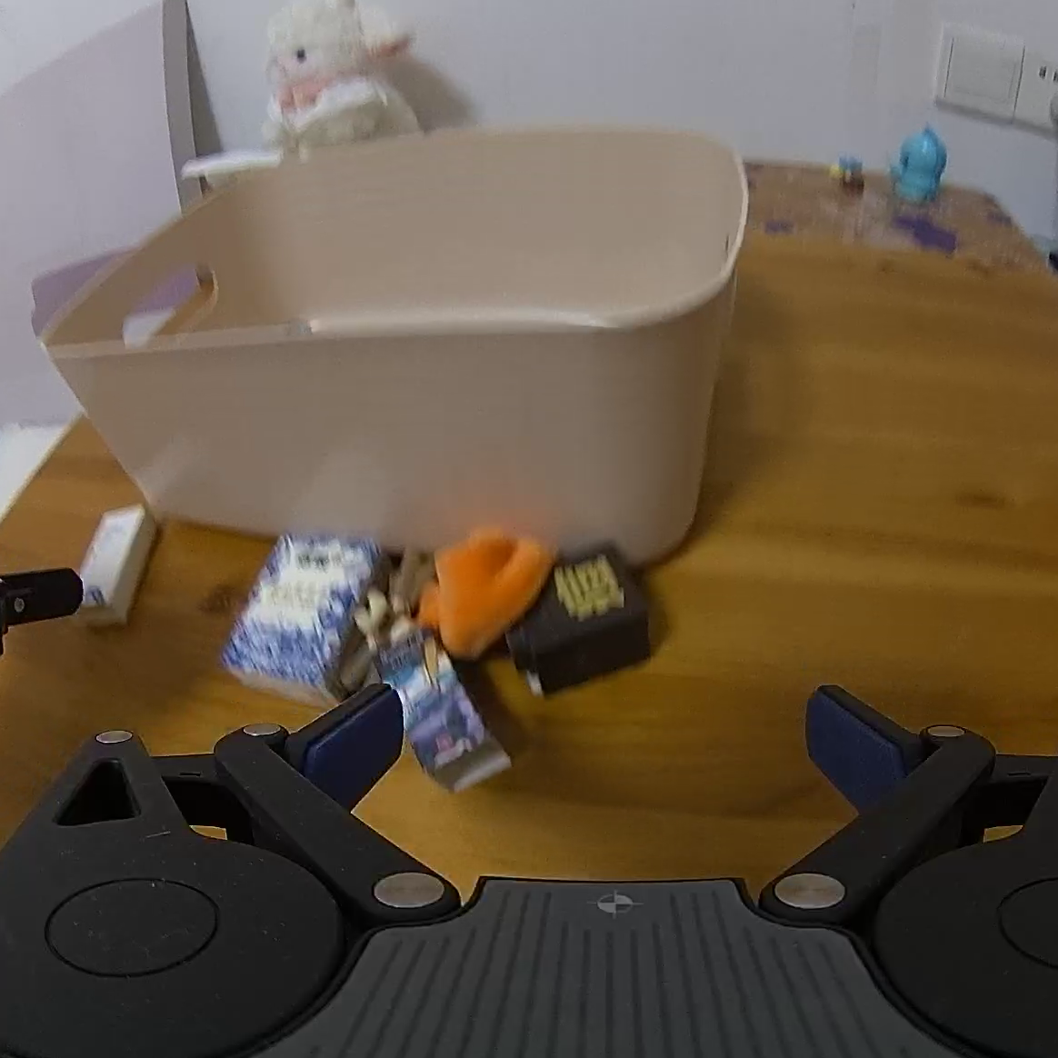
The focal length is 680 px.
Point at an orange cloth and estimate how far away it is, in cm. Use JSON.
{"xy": [486, 583], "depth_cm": 20.7}
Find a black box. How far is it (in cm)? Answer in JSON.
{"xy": [588, 618], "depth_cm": 21.3}
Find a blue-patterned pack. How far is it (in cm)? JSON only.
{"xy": [301, 618], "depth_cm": 22.7}
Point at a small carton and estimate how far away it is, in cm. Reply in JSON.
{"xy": [446, 720], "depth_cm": 19.9}
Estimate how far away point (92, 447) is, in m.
0.351
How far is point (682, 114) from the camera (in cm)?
57.0
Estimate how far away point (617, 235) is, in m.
0.336
